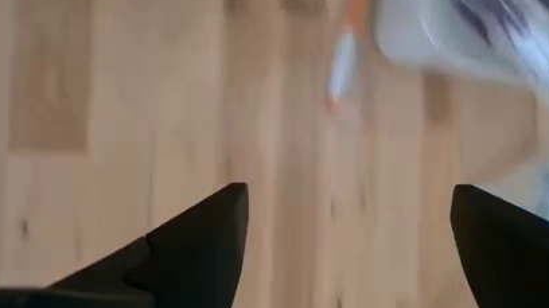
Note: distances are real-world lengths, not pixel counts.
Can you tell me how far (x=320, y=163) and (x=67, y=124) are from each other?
0.184 metres

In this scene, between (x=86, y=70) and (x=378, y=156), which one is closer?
(x=86, y=70)

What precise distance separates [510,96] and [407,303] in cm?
21.5

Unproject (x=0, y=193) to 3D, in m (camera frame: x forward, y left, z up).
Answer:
(0.295, 0.174, -0.024)

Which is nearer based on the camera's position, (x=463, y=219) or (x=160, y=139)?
(x=463, y=219)

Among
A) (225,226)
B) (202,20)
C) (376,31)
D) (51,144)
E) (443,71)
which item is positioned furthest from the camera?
(443,71)

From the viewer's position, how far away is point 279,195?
34.2 centimetres

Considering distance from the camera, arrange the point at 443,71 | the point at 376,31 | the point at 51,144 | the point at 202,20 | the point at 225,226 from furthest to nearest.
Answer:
the point at 443,71 > the point at 376,31 > the point at 202,20 > the point at 51,144 > the point at 225,226

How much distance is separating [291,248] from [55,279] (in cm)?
16.3

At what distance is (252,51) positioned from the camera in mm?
333

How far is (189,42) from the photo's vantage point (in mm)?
321

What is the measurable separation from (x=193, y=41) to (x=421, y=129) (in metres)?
0.205

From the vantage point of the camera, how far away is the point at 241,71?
33.2 centimetres

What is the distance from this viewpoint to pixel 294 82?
0.343 metres

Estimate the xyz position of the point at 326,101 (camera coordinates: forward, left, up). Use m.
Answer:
(0.350, -0.042, 0.042)

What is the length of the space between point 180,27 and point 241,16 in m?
0.046

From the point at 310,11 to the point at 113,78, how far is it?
0.157 metres

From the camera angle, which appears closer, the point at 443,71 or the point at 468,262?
the point at 468,262

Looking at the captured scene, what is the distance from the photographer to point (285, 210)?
34.4 centimetres

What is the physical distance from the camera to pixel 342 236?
0.357 meters

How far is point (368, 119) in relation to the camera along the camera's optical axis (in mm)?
360

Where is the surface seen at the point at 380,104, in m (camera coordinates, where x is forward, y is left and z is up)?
(0.362, -0.090, 0.042)

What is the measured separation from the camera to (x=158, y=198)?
1.048ft
